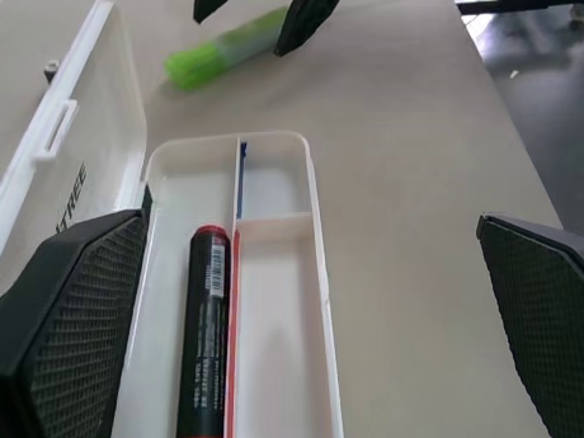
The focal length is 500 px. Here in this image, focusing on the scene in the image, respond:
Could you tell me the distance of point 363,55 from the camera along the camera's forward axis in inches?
13.33

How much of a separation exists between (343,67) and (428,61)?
0.06 m

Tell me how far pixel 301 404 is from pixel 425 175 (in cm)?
13.6

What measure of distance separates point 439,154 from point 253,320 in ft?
0.45

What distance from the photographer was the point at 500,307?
0.318 ft

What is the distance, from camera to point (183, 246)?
238 mm

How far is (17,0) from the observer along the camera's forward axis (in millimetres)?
430

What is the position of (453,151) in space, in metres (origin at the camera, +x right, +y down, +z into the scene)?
(0.088, -0.037, 0.273)

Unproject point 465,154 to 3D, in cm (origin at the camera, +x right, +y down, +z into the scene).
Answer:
(9.3, -3.5, 27.1)

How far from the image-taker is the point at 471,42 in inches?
13.46

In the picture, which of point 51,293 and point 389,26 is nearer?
point 51,293

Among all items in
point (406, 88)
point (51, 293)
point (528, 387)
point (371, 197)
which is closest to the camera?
point (51, 293)

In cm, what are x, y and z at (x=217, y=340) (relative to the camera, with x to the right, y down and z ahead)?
(-2.8, 4.6, 19.1)

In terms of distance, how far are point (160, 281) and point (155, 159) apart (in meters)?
0.07

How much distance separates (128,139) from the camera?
9.71 inches

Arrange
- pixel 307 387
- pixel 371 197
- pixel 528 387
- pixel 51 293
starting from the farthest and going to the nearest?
1. pixel 371 197
2. pixel 307 387
3. pixel 528 387
4. pixel 51 293

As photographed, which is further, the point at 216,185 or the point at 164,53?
the point at 164,53

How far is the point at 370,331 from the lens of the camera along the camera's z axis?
0.678ft

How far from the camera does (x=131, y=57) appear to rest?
0.23 m

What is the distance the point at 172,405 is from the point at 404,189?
14.9cm

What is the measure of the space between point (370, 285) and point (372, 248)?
2.0 cm

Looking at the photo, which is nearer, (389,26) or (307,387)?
(307,387)

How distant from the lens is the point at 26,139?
0.14 metres
